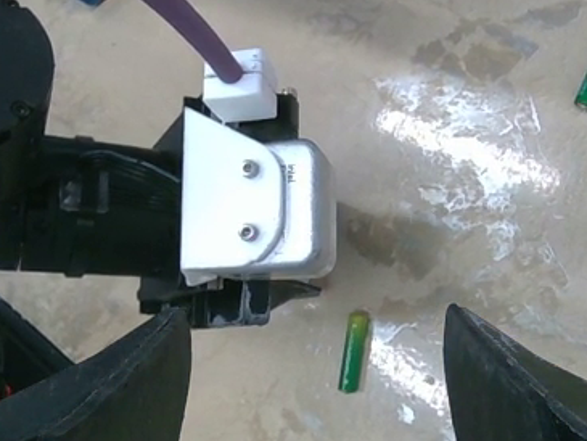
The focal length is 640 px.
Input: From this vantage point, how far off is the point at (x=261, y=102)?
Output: 0.188 meters
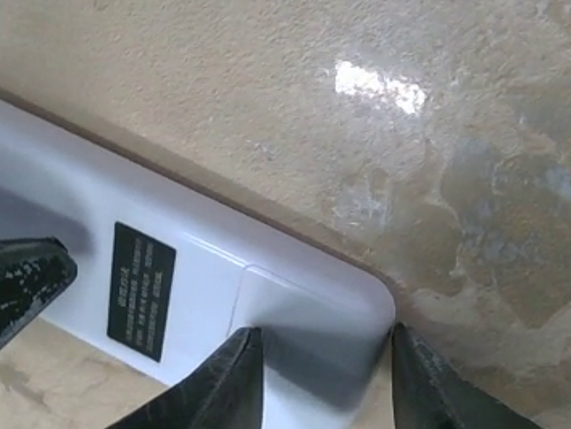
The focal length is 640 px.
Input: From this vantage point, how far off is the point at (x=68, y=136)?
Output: 0.164 meters
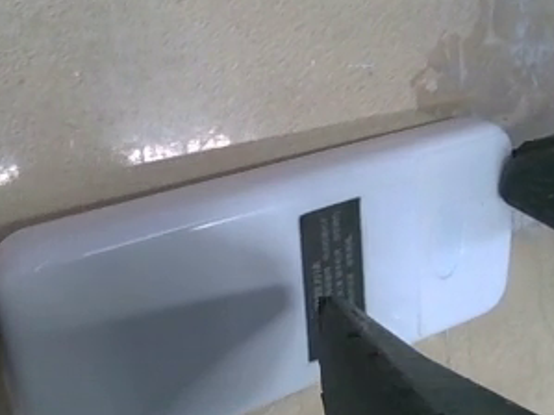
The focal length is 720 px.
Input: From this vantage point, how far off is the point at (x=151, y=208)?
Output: 0.144 meters
